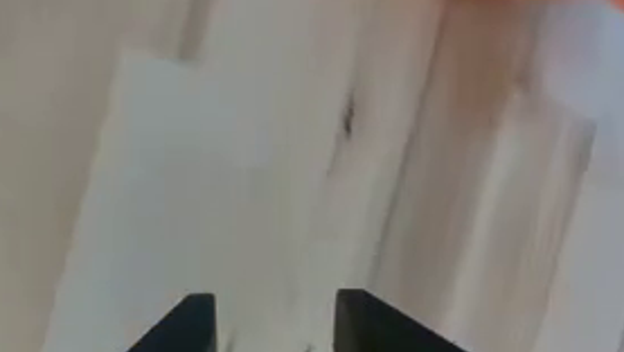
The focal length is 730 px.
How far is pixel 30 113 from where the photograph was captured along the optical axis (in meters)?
0.176

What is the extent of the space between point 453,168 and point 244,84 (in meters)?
0.079

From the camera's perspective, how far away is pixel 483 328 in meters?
0.258

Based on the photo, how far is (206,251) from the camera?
204 mm

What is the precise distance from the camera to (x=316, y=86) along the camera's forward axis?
0.217m

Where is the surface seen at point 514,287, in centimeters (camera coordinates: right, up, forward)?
(6.9, -3.9, 26.4)

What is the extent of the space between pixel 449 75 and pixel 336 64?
0.042m

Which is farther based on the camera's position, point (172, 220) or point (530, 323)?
point (530, 323)

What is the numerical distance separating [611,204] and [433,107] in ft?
0.293

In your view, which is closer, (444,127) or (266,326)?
(266,326)

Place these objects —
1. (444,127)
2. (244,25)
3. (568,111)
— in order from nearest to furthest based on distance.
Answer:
(244,25), (444,127), (568,111)

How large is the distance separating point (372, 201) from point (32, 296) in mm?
106

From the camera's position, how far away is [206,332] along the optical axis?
88mm

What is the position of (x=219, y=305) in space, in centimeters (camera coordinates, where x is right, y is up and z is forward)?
(-2.7, -3.7, 20.7)

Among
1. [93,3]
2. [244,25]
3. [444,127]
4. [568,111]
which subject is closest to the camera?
[93,3]

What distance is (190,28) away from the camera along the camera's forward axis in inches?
7.71

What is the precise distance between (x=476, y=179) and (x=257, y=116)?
0.273 ft

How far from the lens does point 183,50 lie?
0.641 ft

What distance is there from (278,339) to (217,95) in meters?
0.075

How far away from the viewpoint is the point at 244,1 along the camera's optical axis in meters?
0.203

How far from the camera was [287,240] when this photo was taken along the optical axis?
0.710ft

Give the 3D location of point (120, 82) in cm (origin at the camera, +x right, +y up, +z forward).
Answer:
(-5.0, 2.5, 18.7)
